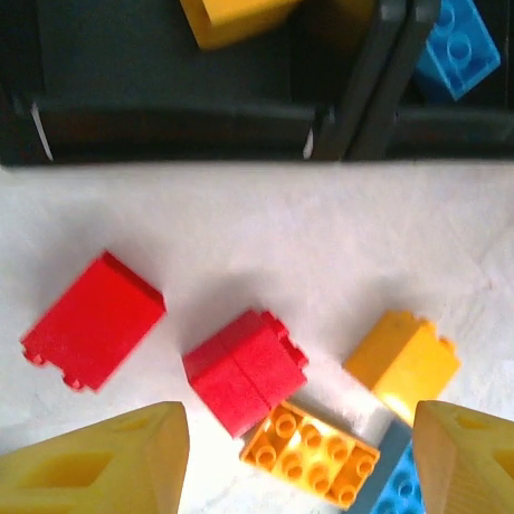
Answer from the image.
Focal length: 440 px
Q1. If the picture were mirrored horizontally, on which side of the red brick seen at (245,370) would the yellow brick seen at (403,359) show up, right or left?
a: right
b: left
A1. b: left

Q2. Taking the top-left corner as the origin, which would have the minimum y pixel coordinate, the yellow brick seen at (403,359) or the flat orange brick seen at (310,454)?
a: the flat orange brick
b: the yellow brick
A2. b: the yellow brick

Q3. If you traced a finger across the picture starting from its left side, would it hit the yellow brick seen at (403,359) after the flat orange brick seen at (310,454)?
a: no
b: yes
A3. b: yes

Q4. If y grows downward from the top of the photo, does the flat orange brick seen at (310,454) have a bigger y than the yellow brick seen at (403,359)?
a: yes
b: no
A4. a: yes

